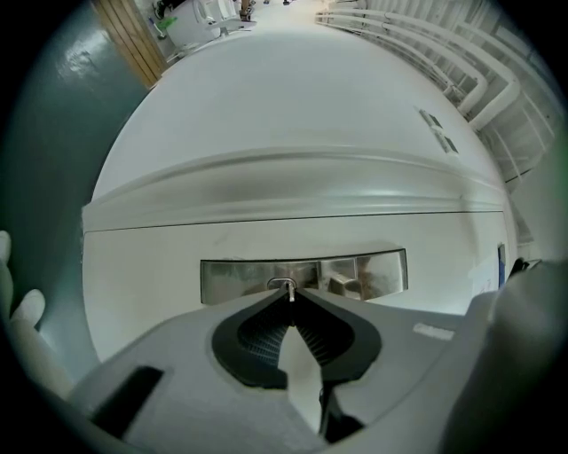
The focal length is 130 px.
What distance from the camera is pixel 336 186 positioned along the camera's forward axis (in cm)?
19.2

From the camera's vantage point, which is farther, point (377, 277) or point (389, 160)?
point (389, 160)

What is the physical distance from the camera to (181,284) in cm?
16.8

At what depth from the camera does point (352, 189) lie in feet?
0.631

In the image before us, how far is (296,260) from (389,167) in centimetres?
22.5

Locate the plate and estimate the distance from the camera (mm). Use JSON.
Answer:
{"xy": [373, 270], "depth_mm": 170}

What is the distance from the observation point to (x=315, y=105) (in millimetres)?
249

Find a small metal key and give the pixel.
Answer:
(290, 287)

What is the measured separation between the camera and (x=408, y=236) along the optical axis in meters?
0.187

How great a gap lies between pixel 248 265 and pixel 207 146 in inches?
8.93

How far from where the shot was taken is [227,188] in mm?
192

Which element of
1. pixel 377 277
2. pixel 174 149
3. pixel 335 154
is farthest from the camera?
pixel 174 149

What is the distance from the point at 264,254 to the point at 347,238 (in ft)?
0.390

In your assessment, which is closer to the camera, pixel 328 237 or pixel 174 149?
pixel 328 237

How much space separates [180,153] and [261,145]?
164mm

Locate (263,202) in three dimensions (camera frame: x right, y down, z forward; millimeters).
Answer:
(-32, -34, 192)

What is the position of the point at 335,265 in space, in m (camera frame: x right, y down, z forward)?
(0.068, 0.054, 0.171)

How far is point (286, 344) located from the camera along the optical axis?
152 millimetres

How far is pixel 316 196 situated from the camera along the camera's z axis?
0.192m
